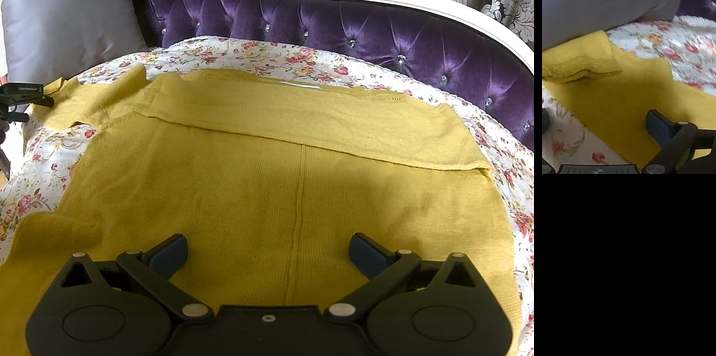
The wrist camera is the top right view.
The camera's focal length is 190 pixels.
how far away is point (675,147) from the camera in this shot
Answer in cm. About 8.2 cm.
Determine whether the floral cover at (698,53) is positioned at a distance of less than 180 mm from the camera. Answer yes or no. no
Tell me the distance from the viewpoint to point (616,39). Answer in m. Approximately 0.222 m.
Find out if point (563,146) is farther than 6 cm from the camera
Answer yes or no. yes
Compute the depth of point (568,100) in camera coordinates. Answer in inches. Looks like 5.8 in.
